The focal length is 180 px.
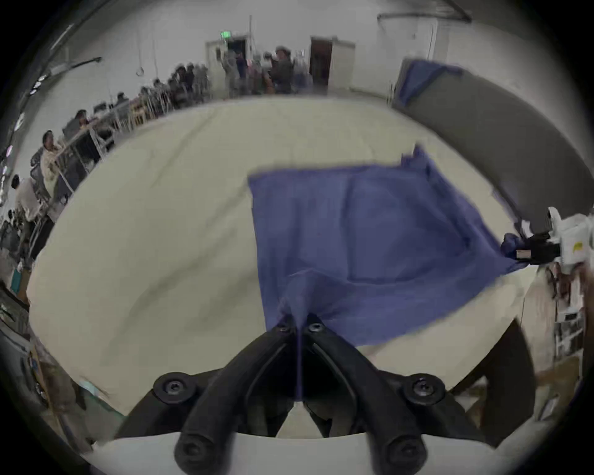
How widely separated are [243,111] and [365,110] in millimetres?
612

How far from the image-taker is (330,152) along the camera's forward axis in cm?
38.7

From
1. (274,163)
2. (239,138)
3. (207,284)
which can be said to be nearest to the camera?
(207,284)

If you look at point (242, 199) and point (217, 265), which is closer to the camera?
point (217, 265)

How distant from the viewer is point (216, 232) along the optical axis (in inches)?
9.61

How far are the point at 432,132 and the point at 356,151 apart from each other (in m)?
0.793

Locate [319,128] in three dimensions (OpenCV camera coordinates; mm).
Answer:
(69, -343, 480)

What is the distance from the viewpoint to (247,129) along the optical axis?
0.462m

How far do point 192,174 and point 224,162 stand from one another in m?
0.077

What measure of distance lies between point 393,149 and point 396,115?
0.645 m

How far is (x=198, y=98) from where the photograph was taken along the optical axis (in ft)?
10.023

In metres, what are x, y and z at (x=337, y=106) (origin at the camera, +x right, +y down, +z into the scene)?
(0.199, -0.653, 0.702)

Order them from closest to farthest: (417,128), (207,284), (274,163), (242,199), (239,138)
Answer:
(207,284) < (242,199) < (274,163) < (239,138) < (417,128)

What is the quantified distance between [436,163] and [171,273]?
0.764 metres

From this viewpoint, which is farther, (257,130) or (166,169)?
(257,130)

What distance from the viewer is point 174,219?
24.9 cm

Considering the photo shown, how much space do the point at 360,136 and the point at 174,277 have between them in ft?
1.942

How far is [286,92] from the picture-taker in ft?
10.234

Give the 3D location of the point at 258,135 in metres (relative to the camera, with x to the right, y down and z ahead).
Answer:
(-0.109, -0.284, 0.430)

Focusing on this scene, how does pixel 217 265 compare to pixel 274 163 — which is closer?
pixel 217 265

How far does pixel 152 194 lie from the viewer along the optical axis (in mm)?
285

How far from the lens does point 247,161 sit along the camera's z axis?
0.348 m

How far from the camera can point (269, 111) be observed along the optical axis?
587mm
